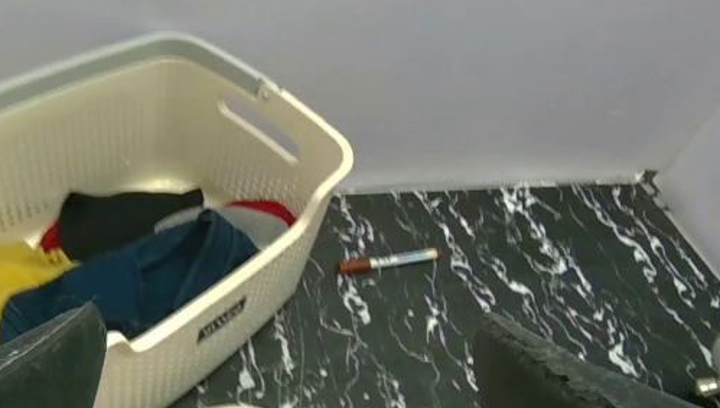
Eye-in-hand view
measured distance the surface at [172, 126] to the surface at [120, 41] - 4.4 inches.
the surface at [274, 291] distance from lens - 23.3 inches.
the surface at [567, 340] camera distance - 29.3 inches.
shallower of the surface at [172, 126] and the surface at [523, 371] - The surface at [523, 371].
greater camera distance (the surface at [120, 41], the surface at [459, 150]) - The surface at [459, 150].
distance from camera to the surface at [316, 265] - 28.5 inches.
